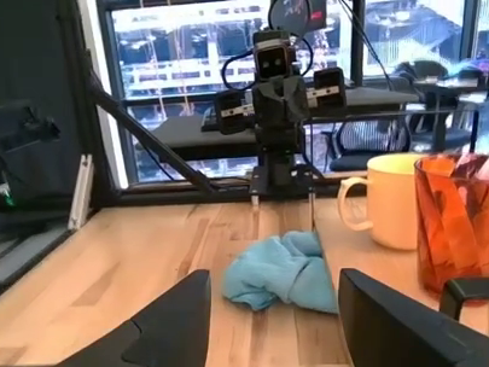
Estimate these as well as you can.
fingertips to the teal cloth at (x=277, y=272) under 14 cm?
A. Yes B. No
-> B
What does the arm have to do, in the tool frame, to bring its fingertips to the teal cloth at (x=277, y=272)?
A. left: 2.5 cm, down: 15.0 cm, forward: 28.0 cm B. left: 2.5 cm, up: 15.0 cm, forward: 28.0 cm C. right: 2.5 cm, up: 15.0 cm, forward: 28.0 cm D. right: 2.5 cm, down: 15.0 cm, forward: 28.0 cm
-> D
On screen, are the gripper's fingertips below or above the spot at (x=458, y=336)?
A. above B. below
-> A
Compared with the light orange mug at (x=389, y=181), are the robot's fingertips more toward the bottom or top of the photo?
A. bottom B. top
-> A
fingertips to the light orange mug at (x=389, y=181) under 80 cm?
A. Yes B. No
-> A
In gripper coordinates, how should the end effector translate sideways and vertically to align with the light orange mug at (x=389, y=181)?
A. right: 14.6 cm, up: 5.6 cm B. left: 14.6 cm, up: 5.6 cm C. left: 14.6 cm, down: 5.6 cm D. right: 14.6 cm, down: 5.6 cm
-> D
